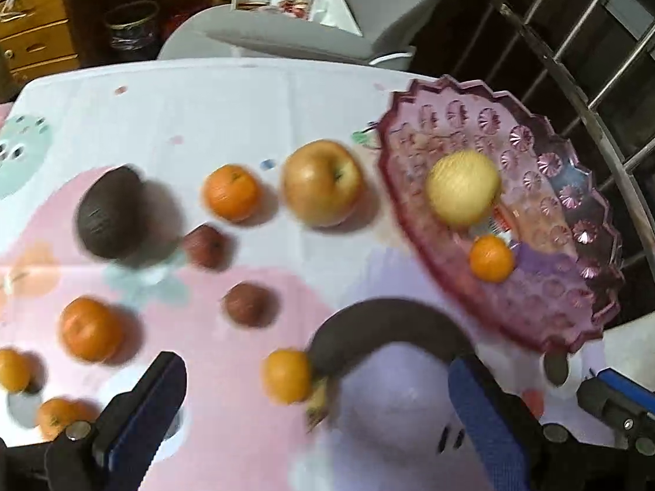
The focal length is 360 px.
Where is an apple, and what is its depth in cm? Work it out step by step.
Location: (323, 181)
Endpoints: (295, 151), (349, 215)
Apparent span = √((349 - 295)² + (215 - 151)²) = 84 px
True span ≈ 6.2 cm
Distance from the camera = focal length · true span / apparent span = 360 · 6.2 / 84 = 26.6 cm
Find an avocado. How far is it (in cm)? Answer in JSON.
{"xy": [111, 210], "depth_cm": 21.4}
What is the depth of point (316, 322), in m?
0.262
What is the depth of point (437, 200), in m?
0.274
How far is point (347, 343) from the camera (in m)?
0.234
